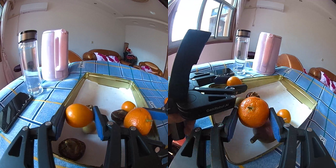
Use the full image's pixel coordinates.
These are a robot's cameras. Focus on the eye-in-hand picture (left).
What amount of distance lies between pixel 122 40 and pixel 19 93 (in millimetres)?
4846

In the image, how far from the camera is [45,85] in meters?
0.292

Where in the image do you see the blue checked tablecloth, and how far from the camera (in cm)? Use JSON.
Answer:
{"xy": [107, 67], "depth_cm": 43.2}

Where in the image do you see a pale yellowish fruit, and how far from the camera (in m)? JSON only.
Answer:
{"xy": [89, 128], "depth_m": 0.123}

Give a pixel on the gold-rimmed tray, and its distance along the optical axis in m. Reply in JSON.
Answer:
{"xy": [107, 79], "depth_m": 0.300}

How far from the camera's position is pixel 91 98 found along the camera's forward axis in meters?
0.233

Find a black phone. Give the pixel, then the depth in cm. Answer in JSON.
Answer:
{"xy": [13, 111], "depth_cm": 14.3}

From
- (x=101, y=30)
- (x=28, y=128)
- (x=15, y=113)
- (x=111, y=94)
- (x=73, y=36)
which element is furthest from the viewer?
(x=101, y=30)

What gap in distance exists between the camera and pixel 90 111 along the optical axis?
0.103 m

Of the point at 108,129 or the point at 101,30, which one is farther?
the point at 101,30

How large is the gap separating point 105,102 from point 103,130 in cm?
16.0

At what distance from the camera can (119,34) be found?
3.283 m

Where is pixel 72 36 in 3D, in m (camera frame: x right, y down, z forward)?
(-0.342, -1.549, 2.218)

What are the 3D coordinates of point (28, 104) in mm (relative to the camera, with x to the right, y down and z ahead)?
(-166, 59, 190)

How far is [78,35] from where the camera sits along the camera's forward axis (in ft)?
7.541

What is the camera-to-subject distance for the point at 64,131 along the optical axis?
0.423 ft

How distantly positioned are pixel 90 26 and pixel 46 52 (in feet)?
9.502

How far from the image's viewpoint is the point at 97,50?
272.9 centimetres

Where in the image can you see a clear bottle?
(30,62)

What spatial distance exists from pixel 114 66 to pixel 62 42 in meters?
0.327

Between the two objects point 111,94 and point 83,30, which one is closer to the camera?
point 111,94

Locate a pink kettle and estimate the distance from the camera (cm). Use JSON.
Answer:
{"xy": [55, 55], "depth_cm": 27.5}

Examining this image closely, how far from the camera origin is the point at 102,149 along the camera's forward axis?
10.0 centimetres
